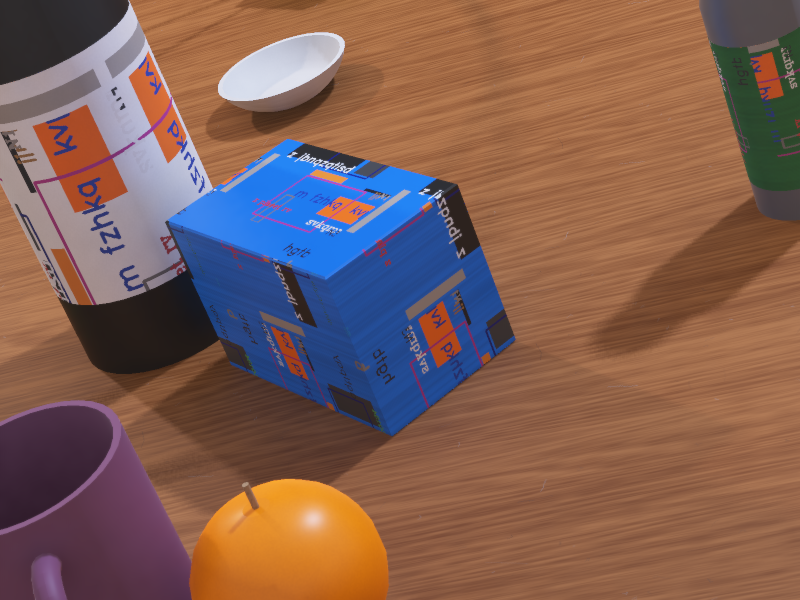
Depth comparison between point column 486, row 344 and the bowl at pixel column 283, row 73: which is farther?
My answer is the bowl at pixel column 283, row 73.
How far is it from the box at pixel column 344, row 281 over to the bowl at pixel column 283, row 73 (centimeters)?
That's roughly 40.9 centimetres.
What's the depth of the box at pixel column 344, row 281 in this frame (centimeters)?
76.9 centimetres, roughly.
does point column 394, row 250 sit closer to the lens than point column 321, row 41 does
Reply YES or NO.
YES.
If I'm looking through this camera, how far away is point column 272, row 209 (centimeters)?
83.0 centimetres from the camera.
